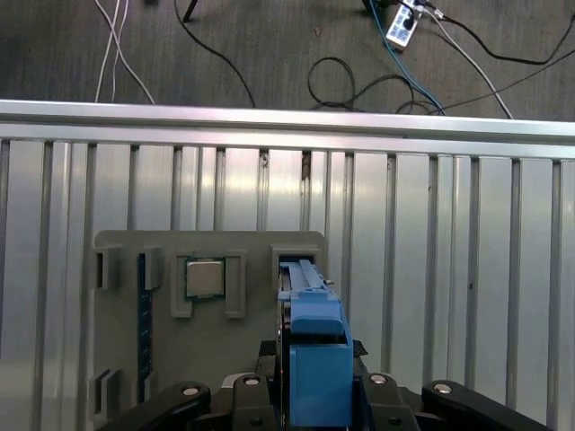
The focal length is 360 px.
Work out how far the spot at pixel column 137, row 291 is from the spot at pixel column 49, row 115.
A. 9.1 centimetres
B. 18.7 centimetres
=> B
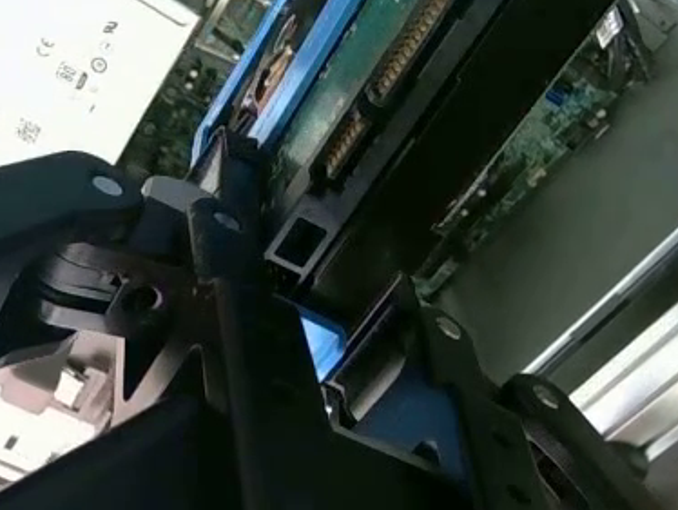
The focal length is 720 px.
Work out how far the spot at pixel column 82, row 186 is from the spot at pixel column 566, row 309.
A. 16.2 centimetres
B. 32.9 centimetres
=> B
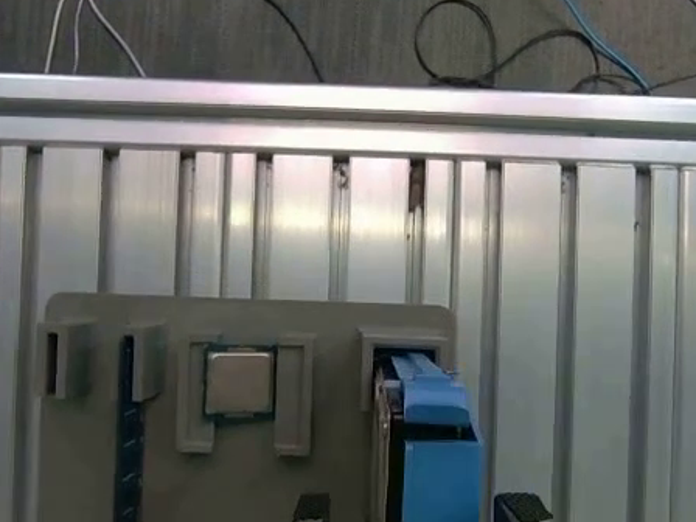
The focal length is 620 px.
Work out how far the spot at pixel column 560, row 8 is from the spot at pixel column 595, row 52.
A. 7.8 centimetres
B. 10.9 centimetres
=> B
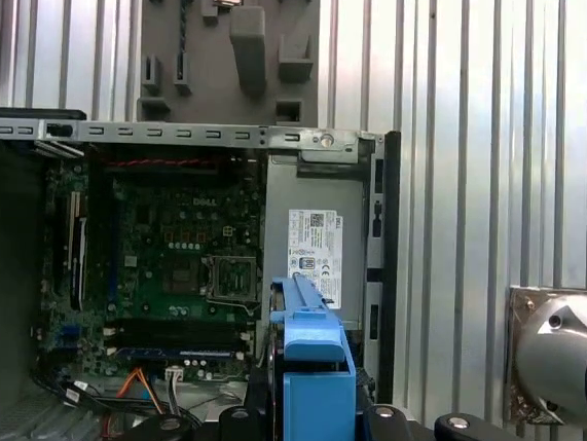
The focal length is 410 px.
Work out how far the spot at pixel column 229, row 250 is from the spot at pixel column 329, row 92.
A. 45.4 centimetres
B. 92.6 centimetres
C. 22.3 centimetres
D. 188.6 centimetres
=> C
